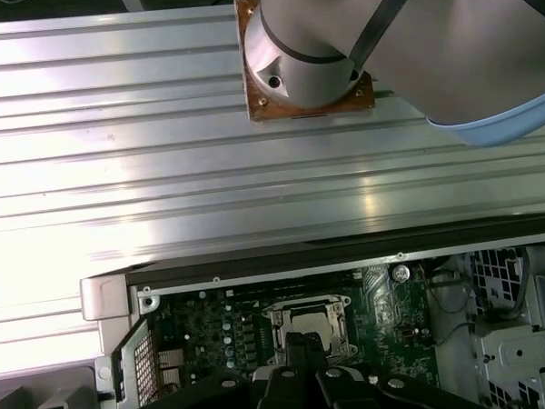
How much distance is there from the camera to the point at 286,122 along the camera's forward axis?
0.448 m

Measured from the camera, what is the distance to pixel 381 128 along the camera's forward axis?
1.491ft

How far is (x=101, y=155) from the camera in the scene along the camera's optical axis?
435mm

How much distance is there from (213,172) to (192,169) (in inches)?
1.03

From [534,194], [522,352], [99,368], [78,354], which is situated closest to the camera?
[99,368]

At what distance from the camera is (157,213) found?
0.434m

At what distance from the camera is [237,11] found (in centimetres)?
44.1

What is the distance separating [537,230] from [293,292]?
239 millimetres

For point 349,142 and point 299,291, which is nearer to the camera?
point 299,291

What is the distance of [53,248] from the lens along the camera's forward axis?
1.397 feet

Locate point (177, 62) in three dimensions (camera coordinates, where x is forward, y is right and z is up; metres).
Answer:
(0.447, -0.118, 0.177)

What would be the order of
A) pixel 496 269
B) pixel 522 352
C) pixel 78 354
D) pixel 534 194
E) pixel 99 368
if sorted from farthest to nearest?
pixel 534 194, pixel 78 354, pixel 496 269, pixel 522 352, pixel 99 368

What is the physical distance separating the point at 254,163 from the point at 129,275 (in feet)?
0.742

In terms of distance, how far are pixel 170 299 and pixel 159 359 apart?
0.063 meters

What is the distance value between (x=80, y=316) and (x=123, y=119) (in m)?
0.240

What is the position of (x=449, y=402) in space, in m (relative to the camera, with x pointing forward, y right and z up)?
(0.100, 0.050, -0.056)

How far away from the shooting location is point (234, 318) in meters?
0.404

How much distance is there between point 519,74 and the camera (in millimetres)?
225

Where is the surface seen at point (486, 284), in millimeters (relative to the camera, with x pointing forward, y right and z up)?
(402, 243, -90)

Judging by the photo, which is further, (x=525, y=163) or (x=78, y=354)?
(x=525, y=163)

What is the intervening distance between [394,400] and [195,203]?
0.360m

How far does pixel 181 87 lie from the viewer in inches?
17.52

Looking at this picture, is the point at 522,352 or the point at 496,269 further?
the point at 496,269
